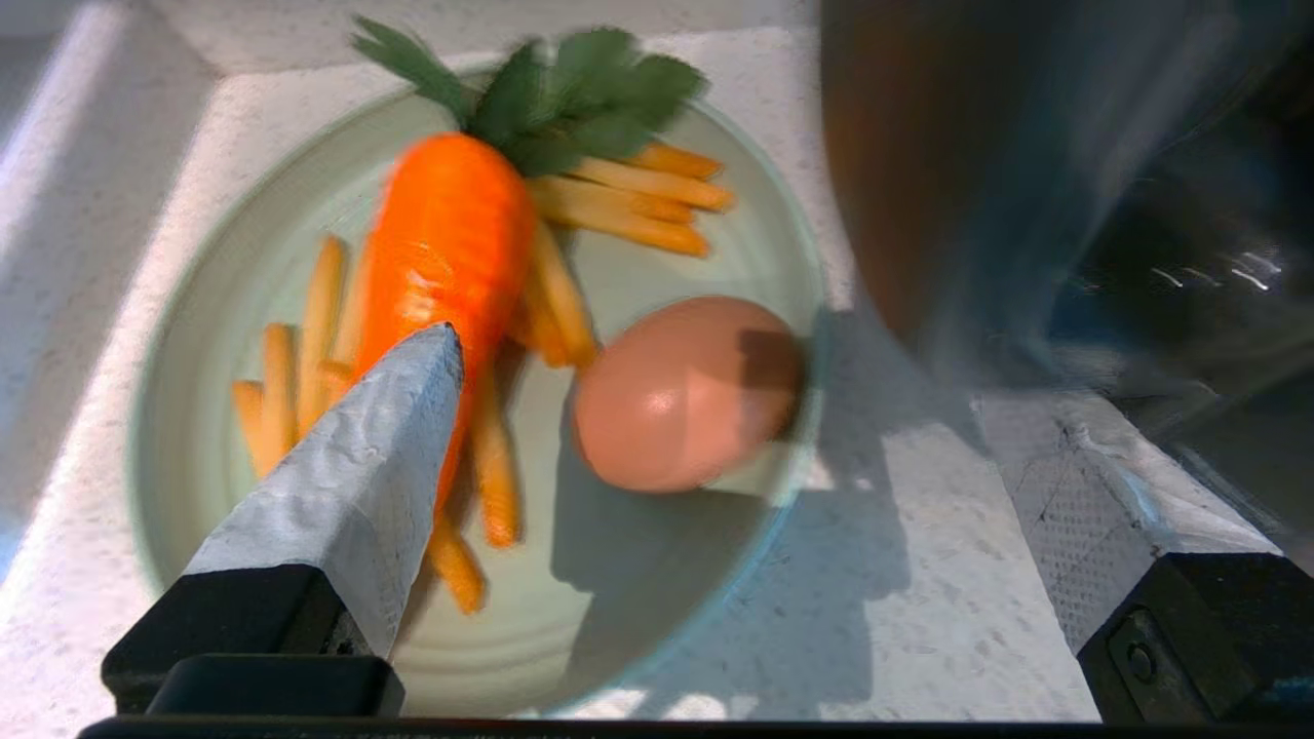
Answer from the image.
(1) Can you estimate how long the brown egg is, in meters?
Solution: 0.061
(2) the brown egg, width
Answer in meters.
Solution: 0.043
